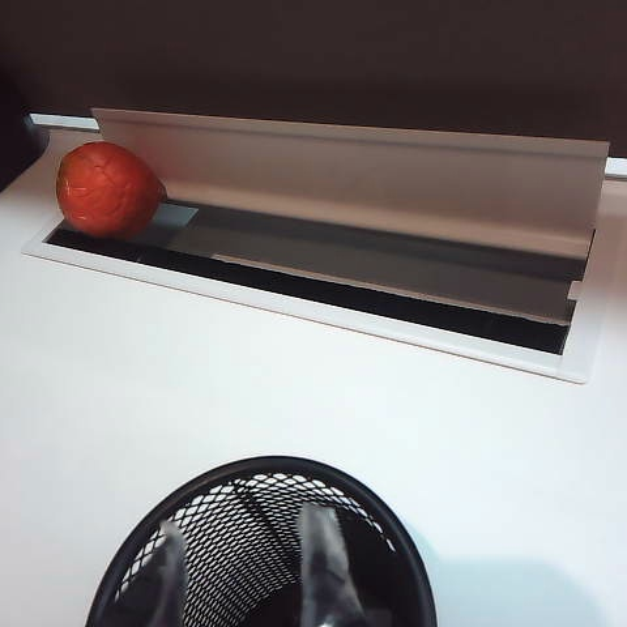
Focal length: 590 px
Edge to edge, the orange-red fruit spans 0.077 m.
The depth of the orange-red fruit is 0.429 m.
